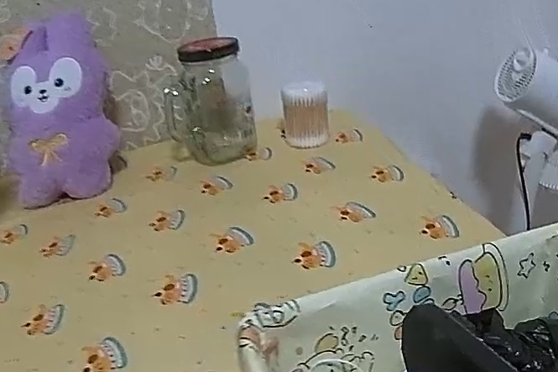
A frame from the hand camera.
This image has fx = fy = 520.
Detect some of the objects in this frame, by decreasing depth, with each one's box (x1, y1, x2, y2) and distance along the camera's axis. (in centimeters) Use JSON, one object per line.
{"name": "cotton swab container", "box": [281, 81, 330, 149], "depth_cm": 60.6}
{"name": "glass mason jar", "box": [164, 37, 257, 165], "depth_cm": 57.4}
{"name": "purple plush toy", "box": [8, 12, 121, 207], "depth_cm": 52.6}

